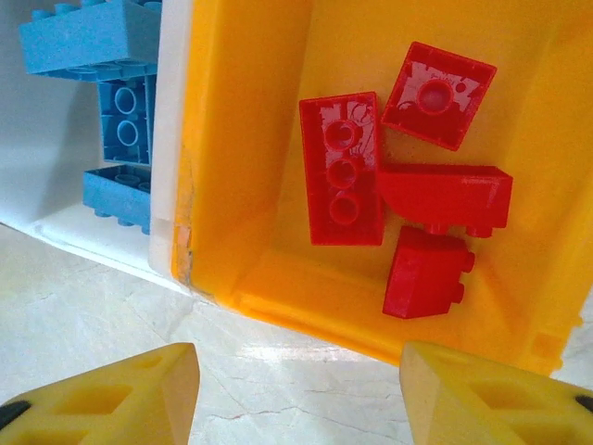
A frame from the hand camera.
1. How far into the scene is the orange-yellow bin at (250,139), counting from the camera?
0.142 meters
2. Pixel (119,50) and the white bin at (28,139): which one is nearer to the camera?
Pixel (119,50)
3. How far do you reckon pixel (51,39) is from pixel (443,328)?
0.200 meters
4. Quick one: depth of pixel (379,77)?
0.162 meters
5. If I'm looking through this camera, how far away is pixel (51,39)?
0.143 meters
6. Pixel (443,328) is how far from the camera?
0.156 meters
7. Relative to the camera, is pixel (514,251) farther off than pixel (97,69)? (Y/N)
N
